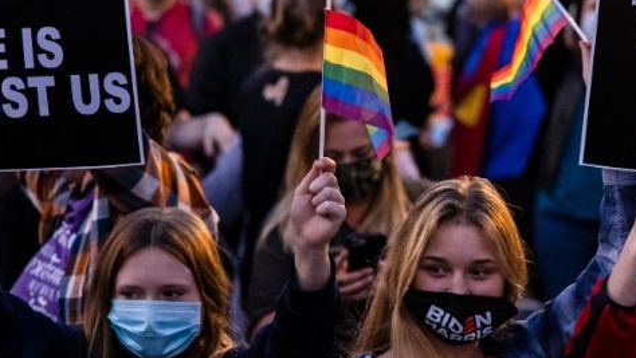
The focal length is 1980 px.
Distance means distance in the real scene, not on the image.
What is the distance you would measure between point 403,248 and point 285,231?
1631 mm

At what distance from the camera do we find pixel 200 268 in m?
4.74

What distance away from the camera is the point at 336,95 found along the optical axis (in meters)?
4.79

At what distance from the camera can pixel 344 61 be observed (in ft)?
15.7

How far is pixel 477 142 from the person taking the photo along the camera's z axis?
389 inches

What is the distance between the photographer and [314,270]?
439 centimetres

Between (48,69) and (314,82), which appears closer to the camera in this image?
(48,69)

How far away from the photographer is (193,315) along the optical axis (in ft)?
15.2

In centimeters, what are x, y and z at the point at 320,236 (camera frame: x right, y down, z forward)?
(0, 13, 433)

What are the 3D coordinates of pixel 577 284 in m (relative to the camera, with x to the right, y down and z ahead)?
(0.59, 0.24, 4.51)

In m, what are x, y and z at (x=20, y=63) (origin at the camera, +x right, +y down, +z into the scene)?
(-0.72, -0.28, 4.82)

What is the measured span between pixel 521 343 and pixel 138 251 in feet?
3.08

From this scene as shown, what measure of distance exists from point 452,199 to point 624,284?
1.60 feet

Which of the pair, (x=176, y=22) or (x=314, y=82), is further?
(x=176, y=22)

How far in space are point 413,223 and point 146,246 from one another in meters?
0.66

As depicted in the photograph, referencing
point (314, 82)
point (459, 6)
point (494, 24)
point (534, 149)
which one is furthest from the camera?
point (459, 6)

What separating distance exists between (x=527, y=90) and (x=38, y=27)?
506cm

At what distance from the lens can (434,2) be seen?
2702 cm

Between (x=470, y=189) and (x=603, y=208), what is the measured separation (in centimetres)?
32

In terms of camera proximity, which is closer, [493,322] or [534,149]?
[493,322]

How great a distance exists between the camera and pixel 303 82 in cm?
761

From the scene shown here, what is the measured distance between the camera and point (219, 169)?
7834 millimetres

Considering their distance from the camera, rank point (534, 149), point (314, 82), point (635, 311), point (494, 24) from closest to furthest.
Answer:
1. point (635, 311)
2. point (314, 82)
3. point (534, 149)
4. point (494, 24)
